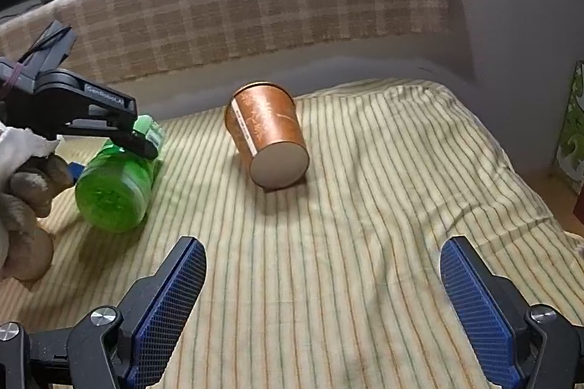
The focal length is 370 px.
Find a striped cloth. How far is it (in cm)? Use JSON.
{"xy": [361, 284], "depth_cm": 21.8}
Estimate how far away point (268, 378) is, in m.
0.169
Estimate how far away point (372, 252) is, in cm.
23.8
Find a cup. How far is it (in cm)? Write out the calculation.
Location: (269, 135)
Edge pixels: (237, 149), (299, 122)
Size in the image = √((299 − 237)² + (149 − 122)²) = 68 px
Physical size ≈ 5.7 cm
Depth = focal length × physical size ÷ size in the image = 370 × 5.7 ÷ 68 = 31.0 cm
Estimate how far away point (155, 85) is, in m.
0.440
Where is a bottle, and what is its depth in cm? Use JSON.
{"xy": [117, 186], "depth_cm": 25.1}
